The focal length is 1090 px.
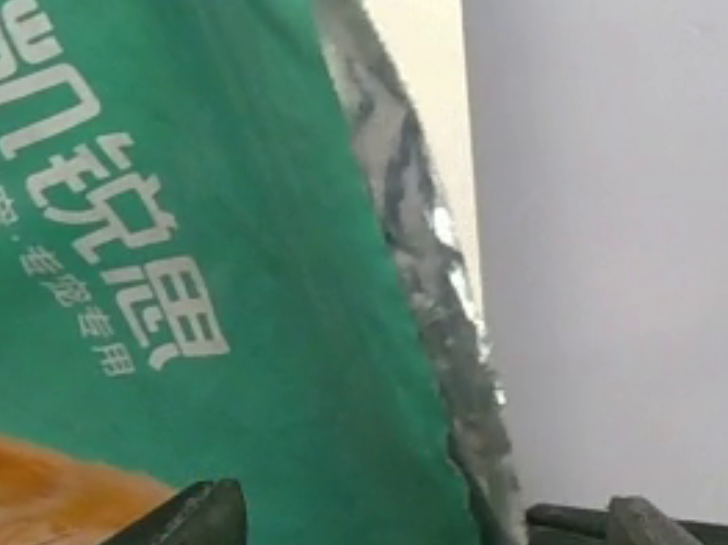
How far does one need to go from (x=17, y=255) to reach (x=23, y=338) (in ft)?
0.064

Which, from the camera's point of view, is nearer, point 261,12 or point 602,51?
point 261,12

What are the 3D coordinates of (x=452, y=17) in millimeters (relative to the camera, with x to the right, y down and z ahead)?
(57, -159, 706)

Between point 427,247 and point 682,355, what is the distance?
574mm

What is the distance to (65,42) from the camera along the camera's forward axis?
0.523 feet

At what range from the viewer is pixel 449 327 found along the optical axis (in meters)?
0.144

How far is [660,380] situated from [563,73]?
0.209 metres

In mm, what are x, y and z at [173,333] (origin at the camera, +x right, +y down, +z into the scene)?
(-31, 10, 183)

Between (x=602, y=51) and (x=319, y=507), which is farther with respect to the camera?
(x=602, y=51)

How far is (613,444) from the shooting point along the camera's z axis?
71.9 centimetres

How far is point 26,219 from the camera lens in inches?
7.01

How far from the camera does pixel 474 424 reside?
5.86 inches

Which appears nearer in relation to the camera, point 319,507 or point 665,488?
point 319,507

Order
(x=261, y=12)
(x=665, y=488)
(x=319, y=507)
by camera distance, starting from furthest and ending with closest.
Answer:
(x=665, y=488) → (x=319, y=507) → (x=261, y=12)

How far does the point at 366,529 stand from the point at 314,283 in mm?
48

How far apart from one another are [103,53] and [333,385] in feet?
0.189

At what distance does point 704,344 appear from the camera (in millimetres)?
668

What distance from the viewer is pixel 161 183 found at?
0.170 metres

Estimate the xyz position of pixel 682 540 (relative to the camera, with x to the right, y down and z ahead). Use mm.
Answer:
(36, 30, 118)

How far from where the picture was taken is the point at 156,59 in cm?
15.7

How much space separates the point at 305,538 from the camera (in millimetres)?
190

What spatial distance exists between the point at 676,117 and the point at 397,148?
0.568 metres

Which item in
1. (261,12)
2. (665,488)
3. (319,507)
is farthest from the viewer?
(665,488)
